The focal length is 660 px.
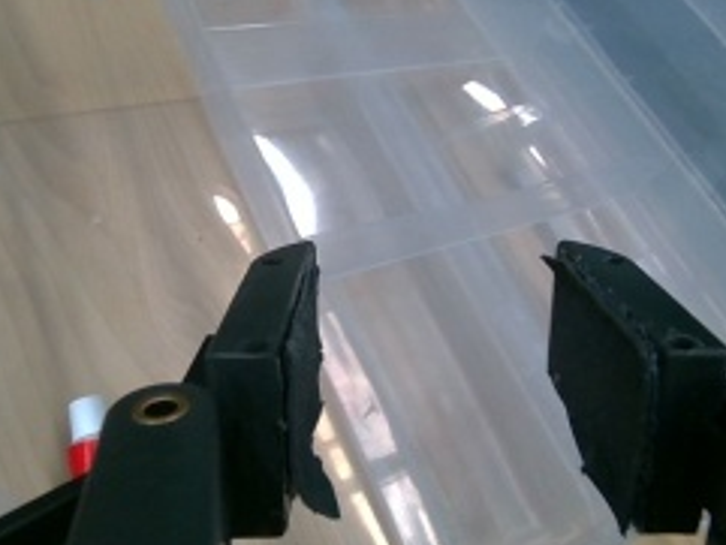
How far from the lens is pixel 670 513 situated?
2.93 inches

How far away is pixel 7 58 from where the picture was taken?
0.362m

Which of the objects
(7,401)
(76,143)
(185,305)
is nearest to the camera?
(7,401)

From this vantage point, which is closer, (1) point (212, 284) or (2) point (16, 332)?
(2) point (16, 332)

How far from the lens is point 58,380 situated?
283 millimetres

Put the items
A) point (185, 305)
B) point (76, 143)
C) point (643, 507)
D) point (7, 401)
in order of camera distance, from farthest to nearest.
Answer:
point (76, 143), point (185, 305), point (7, 401), point (643, 507)

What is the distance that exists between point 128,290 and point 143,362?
1.49 inches

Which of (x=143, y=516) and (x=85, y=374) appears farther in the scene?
(x=85, y=374)

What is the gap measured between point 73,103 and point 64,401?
0.559 feet

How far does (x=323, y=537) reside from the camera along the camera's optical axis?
0.914ft

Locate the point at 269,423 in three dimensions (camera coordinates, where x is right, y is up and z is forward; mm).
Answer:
(-10, -17, 74)

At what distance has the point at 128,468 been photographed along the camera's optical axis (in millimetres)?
60

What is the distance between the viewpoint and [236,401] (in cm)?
7.3

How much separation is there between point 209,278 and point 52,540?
0.266 meters

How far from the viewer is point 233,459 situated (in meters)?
0.075

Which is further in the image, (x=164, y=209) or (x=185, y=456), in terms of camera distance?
(x=164, y=209)

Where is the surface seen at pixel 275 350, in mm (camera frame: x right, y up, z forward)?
(-10, -9, 73)

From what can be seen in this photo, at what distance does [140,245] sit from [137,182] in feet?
0.130

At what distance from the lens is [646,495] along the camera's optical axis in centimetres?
7.4

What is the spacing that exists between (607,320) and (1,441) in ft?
0.858

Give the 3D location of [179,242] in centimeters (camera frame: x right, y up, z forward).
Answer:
(-9.2, 1.6, 33.2)

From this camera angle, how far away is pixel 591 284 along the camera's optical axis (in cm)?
8.6

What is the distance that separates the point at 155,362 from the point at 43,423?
50mm
